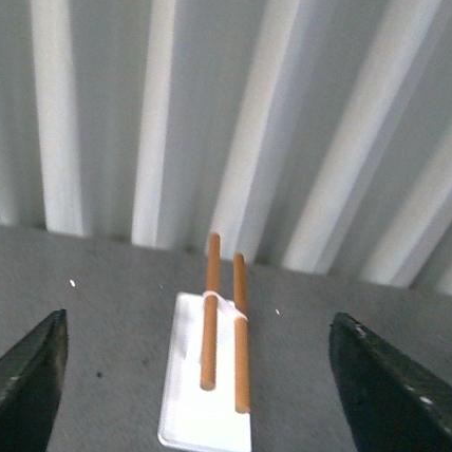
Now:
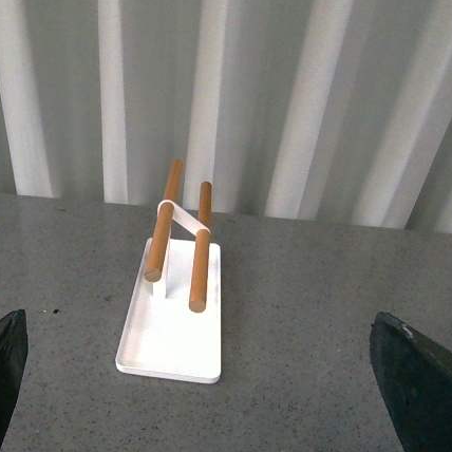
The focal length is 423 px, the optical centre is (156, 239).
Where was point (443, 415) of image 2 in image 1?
on the gripper
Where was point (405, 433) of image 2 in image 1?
on the gripper
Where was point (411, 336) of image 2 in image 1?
on the gripper
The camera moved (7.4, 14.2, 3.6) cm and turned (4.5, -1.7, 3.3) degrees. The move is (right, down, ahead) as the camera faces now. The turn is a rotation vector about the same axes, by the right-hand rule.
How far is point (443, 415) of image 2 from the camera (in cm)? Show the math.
Match in image 1: it moves with the camera, so can't triangulate
Depth by eye ≈ 7.8 cm
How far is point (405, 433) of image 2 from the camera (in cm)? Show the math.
Match in image 1: it moves with the camera, so can't triangulate
Depth by eye ≈ 8.8 cm
